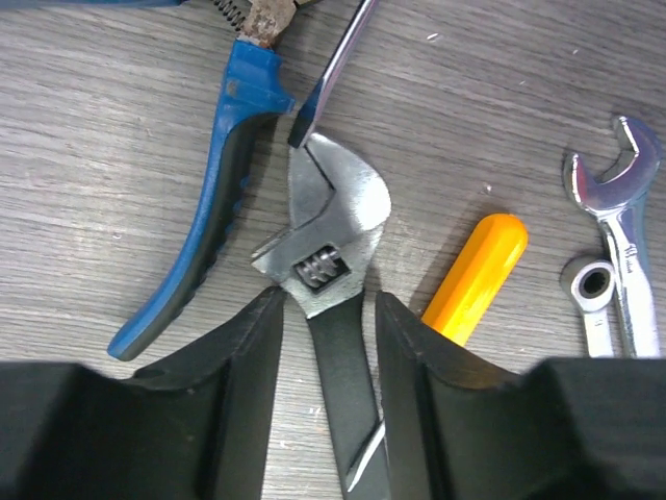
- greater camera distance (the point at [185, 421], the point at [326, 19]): The point at [326, 19].
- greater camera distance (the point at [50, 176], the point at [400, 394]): The point at [50, 176].
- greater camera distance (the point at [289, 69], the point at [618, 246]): The point at [618, 246].
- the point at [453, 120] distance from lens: 134 millimetres.
